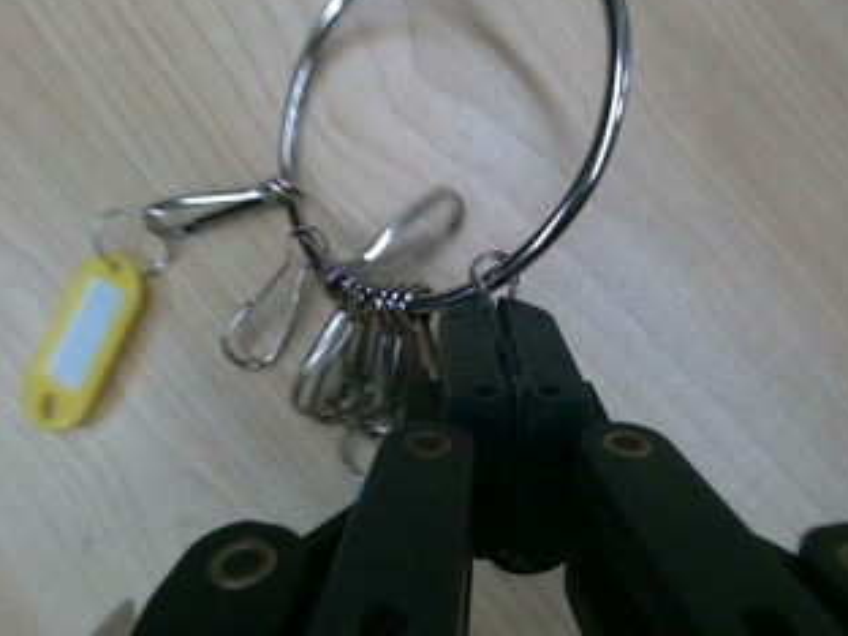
the yellow tag, width
(Unit: millimeters) Format: JSON
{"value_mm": 18}
